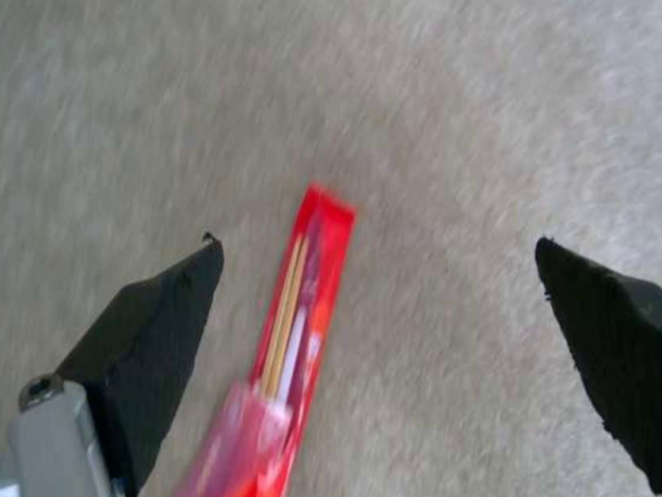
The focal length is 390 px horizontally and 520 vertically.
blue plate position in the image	Can't see any blue plate
point (486, 118)–point (404, 96) distance (cm)	8
farther from lens, point (94, 397) or the red wrapper	red wrapper
point (594, 251) camera range (cm)	33
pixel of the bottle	Not in this picture
